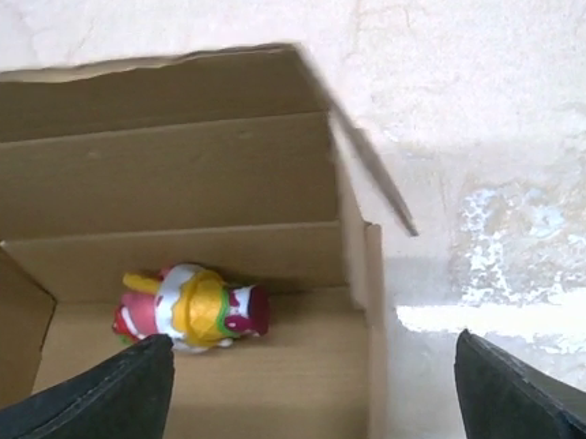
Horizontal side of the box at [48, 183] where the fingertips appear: right
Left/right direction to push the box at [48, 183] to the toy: right.
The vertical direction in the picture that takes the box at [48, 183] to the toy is down.
